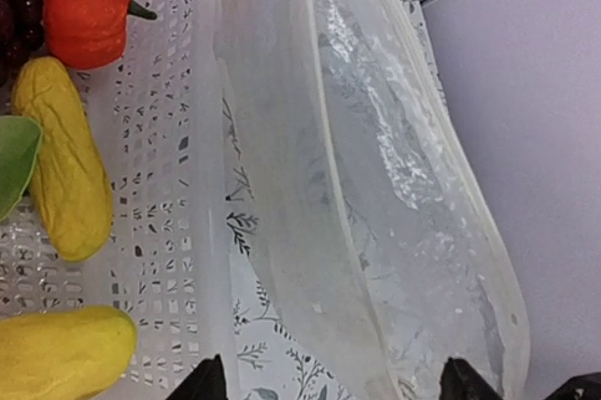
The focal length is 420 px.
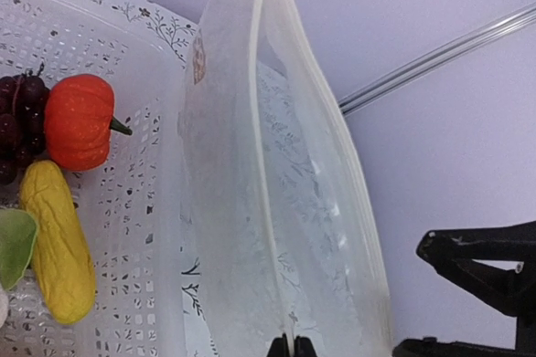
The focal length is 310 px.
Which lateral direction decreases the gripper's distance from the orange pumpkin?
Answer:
Left
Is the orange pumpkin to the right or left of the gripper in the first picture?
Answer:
Left
